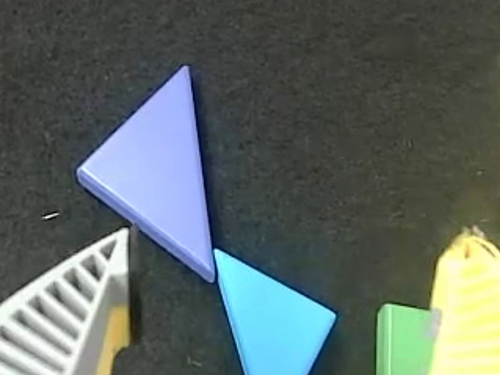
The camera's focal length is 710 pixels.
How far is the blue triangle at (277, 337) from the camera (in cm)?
17.0
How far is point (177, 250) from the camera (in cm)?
18.6
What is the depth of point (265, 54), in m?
0.224
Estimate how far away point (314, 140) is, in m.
0.207
